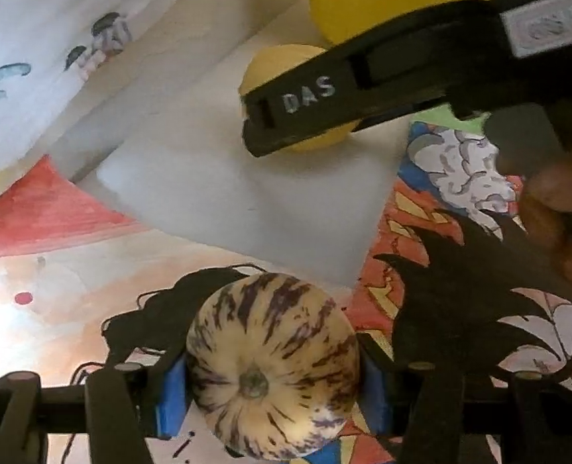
Compare the depth of the spot at pixel column 333, row 429 and the spot at pixel column 59, row 336; which is closer to the camera? Answer in a sentence.
=> Looking at the spot at pixel column 333, row 429 and the spot at pixel column 59, row 336, the camera sits closer to the spot at pixel column 333, row 429.
Depth reading at the melon located at column 274, row 367? Answer in a sentence.
=> Looking through the camera, the melon located at column 274, row 367 is about 11.4 cm away.
Is the spot at pixel column 158, row 271 less than 8 cm from the camera? (yes/no)
=> no
Estimate the distance that separates the melon located at column 274, row 367 and the spot at pixel column 313, row 201. Answer in a sentence.
=> The distance from the melon located at column 274, row 367 to the spot at pixel column 313, row 201 is 12.6 cm.
Tell me the distance from the viewpoint to the spot at pixel column 93, row 426. Answer in a sentence.
=> The spot at pixel column 93, row 426 sits 7.4 cm from the camera.
Kindly provide the distance between the spot at pixel column 225, row 331 and the spot at pixel column 59, row 336. Answer in a sentence.
=> The spot at pixel column 59, row 336 lies at a distance from the spot at pixel column 225, row 331 of about 8.9 cm.
Next: the spot at pixel column 313, row 201 or the spot at pixel column 225, row 331, which is closer to the camera? Answer in a sentence.
=> Looking at the spot at pixel column 313, row 201 and the spot at pixel column 225, row 331, what sits nearer the lens is the spot at pixel column 225, row 331.
